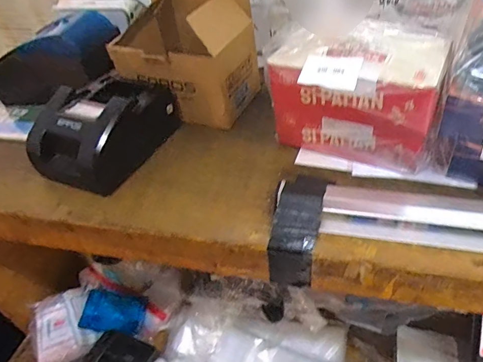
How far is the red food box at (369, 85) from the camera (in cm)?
44.8
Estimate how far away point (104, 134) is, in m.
0.448
